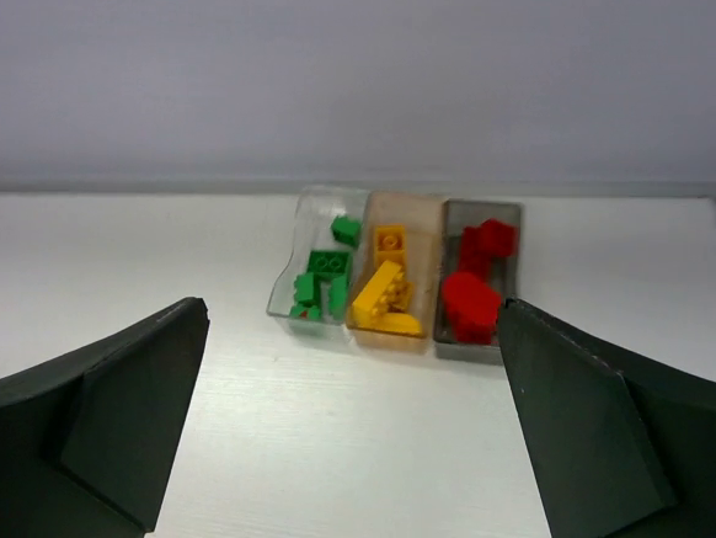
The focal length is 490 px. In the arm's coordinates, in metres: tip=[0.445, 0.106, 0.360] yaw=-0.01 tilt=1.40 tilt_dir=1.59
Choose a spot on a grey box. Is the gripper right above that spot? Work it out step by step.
Grey box: pixel (460, 212)
Where the gripper would land: (400, 459)
Error right in the image ≈ 0.079 m
Error up in the image ≈ 0.242 m
Image right, in the arm's axes = (cos(yaw), sin(yaw)) = (cos(-0.01), sin(-0.01)) = (1.000, -0.010)
Image up, in the arm's axes = (-sin(yaw), cos(yaw)) = (0.010, 1.000)
Move = error right × image right + error up × image up = 0.079 × (1.000, -0.010) + 0.242 × (0.010, 1.000) = (0.081, 0.241) m
Goal = tip + move = (0.445, 0.106) + (0.081, 0.241) = (0.526, 0.347) m
Distance to move = √(0.081² + 0.241²) = 0.254 m
Lined up (within 0.02 m)? 0.254 ≥ 0.02, so no
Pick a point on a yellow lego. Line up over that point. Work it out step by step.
Yellow lego: pixel (390, 236)
Where the gripper would land: (400, 459)
Error right in the image ≈ 0.001 m
Error up in the image ≈ 0.220 m
Image right, in the arm's axes = (cos(yaw), sin(yaw)) = (cos(-0.01), sin(-0.01)) = (1.000, -0.010)
Image up, in the arm's axes = (-sin(yaw), cos(yaw)) = (0.010, 1.000)
Move = error right × image right + error up × image up = 0.001 × (1.000, -0.010) + 0.220 × (0.010, 1.000) = (0.003, 0.220) m
Goal = tip + move = (0.445, 0.106) + (0.003, 0.220) = (0.448, 0.326) m
Distance to move = √(0.003² + 0.220²) = 0.220 m
Lined up before moving (within 0.02 m)? 0.220 ≥ 0.02, so no
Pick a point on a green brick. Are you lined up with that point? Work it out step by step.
Green brick: pixel (337, 292)
Where the gripper would land: (400, 459)
Error right in the image ≈ -0.058 m
Error up in the image ≈ 0.160 m
Image right, in the arm's axes = (cos(yaw), sin(yaw)) = (cos(-0.01), sin(-0.01)) = (1.000, -0.010)
Image up, in the arm's axes = (-sin(yaw), cos(yaw)) = (0.010, 1.000)
Move = error right × image right + error up × image up = -0.058 × (1.000, -0.010) + 0.160 × (0.010, 1.000) = (-0.056, 0.161) m
Goal = tip + move = (0.445, 0.106) + (-0.056, 0.161) = (0.389, 0.267) m
Distance to move = √((-0.056)² + 0.161²) = 0.170 m
Lined up (within 0.02 m)? 0.170 ≥ 0.02, so no
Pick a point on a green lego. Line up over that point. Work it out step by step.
Green lego: pixel (346, 229)
Where the gripper would land: (400, 459)
Error right in the image ≈ -0.049 m
Error up in the image ≈ 0.241 m
Image right, in the arm's axes = (cos(yaw), sin(yaw)) = (cos(-0.01), sin(-0.01)) = (1.000, -0.010)
Image up, in the arm's axes = (-sin(yaw), cos(yaw)) = (0.010, 1.000)
Move = error right × image right + error up × image up = -0.049 × (1.000, -0.010) + 0.241 × (0.010, 1.000) = (-0.047, 0.241) m
Goal = tip + move = (0.445, 0.106) + (-0.047, 0.241) = (0.398, 0.347) m
Distance to move = √((-0.047)² + 0.241²) = 0.246 m
Lined up before moving (within 0.02 m)? 0.246 ≥ 0.02, so no
